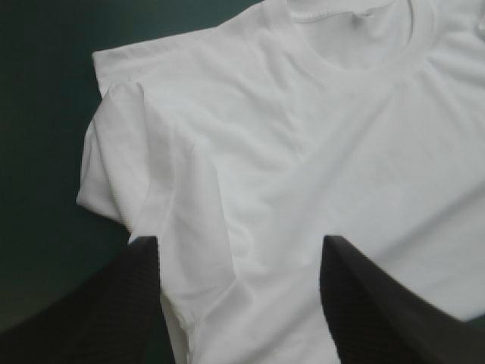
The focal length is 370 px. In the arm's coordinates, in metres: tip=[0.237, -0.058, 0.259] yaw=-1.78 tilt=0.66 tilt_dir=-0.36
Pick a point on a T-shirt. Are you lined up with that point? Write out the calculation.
T-shirt: pixel (298, 123)
Going straight down, the gripper lands at: (216, 270)
Error right in the picture ≈ 0.078 m
Error up in the picture ≈ 0.130 m
Picture right, in the arm's axes = (cos(yaw), sin(yaw)) = (cos(-1.78), sin(-1.78)) = (-0.208, -0.978)
Picture up, in the arm's axes = (-sin(yaw), cos(yaw)) = (0.978, -0.208)
Move = error right · picture right + error up · picture up = 0.078 · (-0.208, -0.978) + 0.130 · (0.978, -0.208) = (0.111, -0.103) m
Goal = tip + move = (0.237, -0.058) + (0.111, -0.103) = (0.348, -0.161) m
Distance to move = √(0.111² + (-0.103)²) = 0.151 m
Lined up (within 0.02 m)? 0.151 ≥ 0.02, so no
